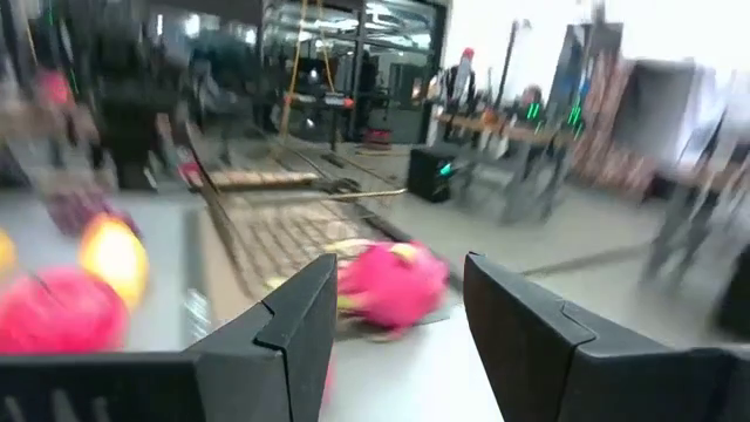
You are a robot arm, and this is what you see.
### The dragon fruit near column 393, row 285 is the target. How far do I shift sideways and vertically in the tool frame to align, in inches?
right by 0.3 inches, then down by 5.6 inches

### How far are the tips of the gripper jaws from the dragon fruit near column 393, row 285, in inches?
around 10.3 inches

